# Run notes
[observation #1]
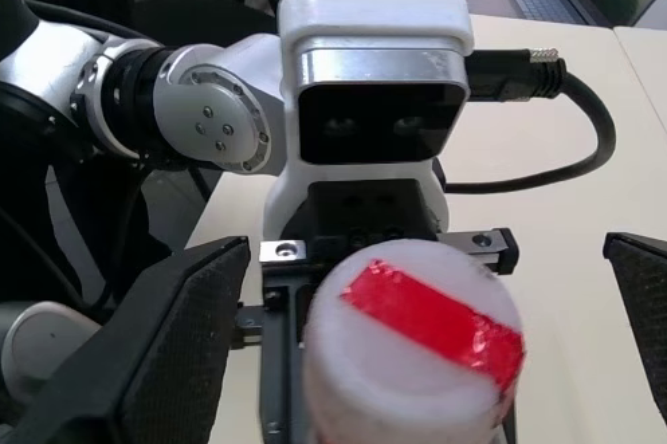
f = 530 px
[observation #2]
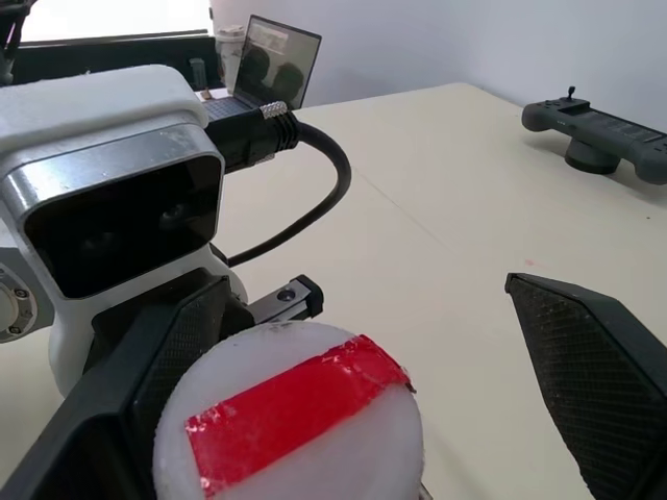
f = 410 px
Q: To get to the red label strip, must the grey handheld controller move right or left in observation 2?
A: left
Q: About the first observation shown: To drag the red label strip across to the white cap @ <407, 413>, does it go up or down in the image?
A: down
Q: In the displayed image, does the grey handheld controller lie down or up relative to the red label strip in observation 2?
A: up
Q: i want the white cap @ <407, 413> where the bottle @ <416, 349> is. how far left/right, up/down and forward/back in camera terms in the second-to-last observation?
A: 0.2 centimeters right / 0.9 centimeters up / 0.6 centimeters forward
